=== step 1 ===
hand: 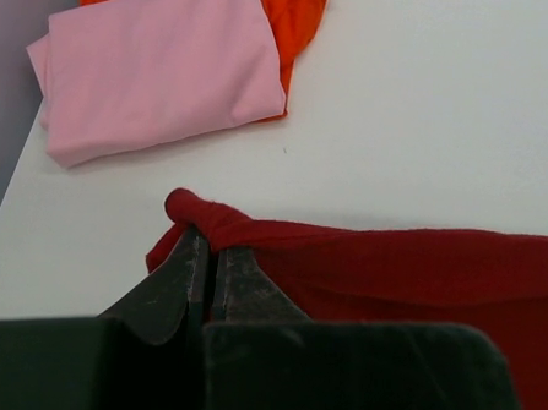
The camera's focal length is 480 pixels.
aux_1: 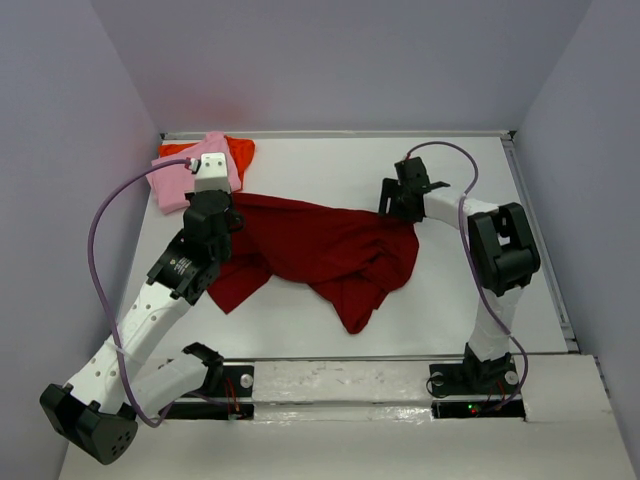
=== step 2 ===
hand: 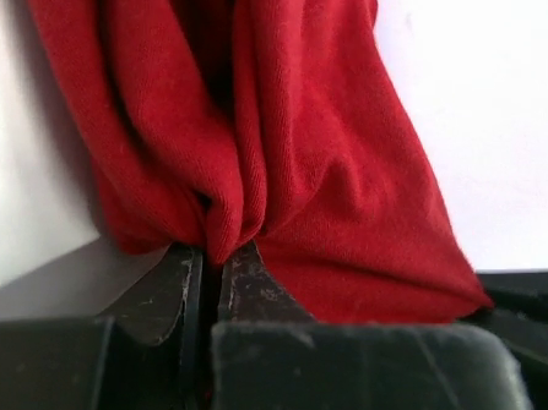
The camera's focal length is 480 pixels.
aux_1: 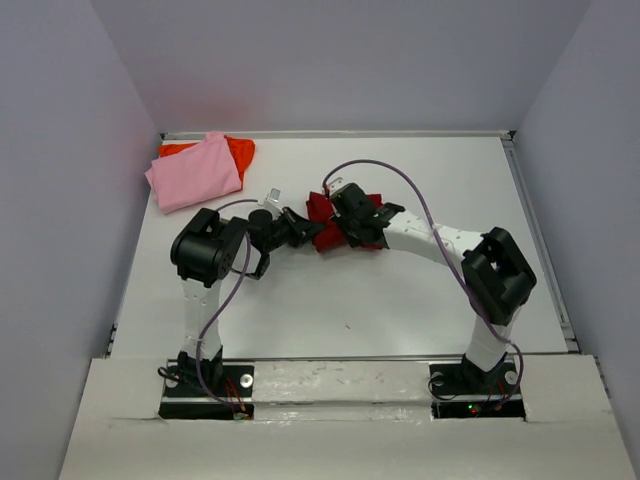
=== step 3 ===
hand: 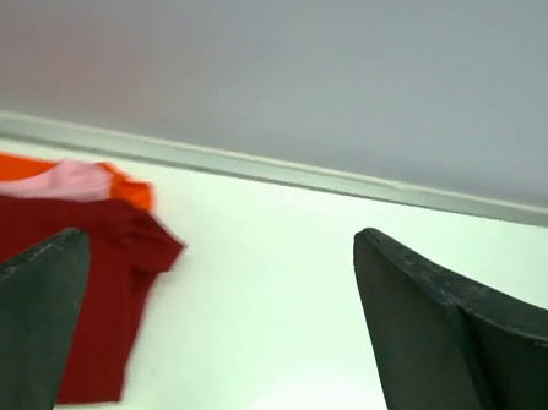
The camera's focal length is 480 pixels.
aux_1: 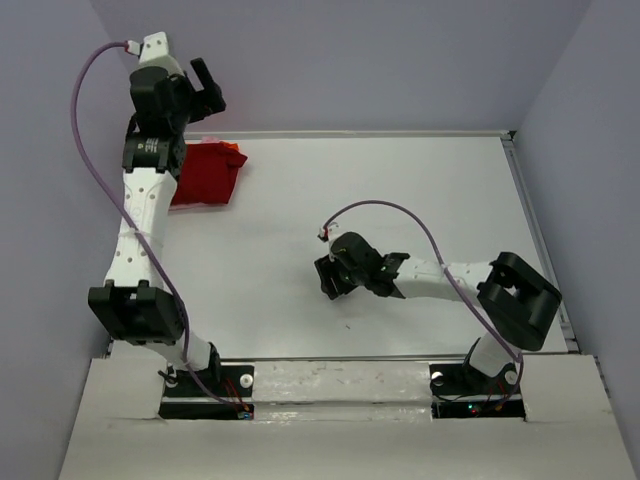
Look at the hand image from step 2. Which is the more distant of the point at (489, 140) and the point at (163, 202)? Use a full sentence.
Of the point at (489, 140) and the point at (163, 202), the more distant from the viewpoint is the point at (489, 140).

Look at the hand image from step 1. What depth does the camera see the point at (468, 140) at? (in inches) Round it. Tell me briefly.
The depth at the point at (468, 140) is 19 in.

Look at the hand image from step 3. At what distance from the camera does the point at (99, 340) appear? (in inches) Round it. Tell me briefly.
The point at (99, 340) is at a depth of 17 in.

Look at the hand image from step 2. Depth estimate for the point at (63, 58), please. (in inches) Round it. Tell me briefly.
The point at (63, 58) is at a depth of 4 in.

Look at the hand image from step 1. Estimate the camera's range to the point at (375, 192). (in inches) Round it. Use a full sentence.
Relative to the camera, the point at (375, 192) sits at a depth of 18 in.

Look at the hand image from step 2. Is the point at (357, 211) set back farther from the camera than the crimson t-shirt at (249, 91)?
Yes.

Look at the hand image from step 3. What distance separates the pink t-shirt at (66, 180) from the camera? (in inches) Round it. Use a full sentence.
Along the camera's viewing axis, the pink t-shirt at (66, 180) is 19 in out.

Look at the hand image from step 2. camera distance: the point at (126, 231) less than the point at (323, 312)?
Yes.

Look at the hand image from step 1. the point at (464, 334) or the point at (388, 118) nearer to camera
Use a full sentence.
When the point at (464, 334) and the point at (388, 118) are compared by distance to the camera, the closer is the point at (464, 334).

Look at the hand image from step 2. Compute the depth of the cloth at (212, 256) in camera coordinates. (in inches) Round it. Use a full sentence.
The cloth at (212, 256) appears at a camera distance of 5 in.

